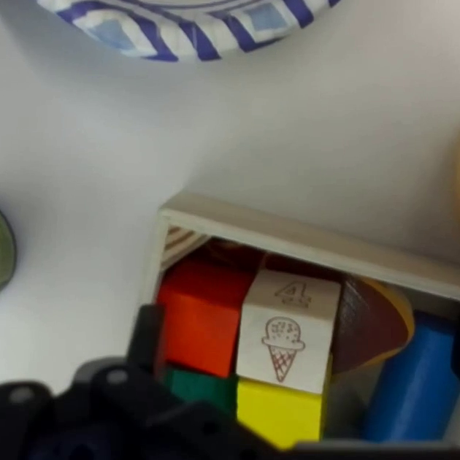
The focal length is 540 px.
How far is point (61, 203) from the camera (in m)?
0.218
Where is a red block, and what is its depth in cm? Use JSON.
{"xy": [200, 315], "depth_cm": 18.1}
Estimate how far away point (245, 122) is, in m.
0.209
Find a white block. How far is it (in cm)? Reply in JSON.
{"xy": [284, 329], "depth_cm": 17.6}
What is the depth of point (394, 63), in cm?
20.2
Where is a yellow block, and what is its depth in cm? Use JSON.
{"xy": [280, 413], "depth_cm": 18.6}
